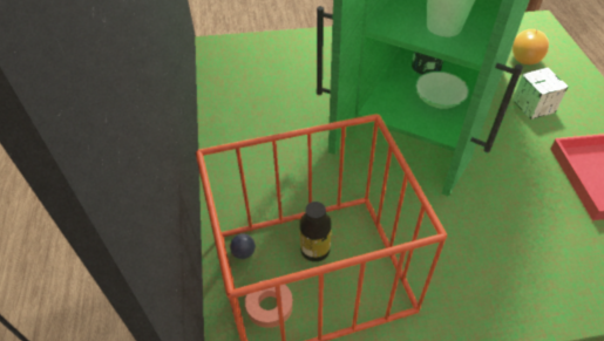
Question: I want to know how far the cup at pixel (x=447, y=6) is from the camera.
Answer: 80.2 centimetres

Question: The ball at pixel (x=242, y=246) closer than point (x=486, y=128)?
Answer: Yes

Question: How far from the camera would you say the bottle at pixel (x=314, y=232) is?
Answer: 73.3 centimetres

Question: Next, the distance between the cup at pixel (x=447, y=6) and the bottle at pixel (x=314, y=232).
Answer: 42.0 centimetres

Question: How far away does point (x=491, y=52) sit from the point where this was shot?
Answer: 64.9 centimetres

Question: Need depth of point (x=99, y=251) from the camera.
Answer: 34.3 centimetres

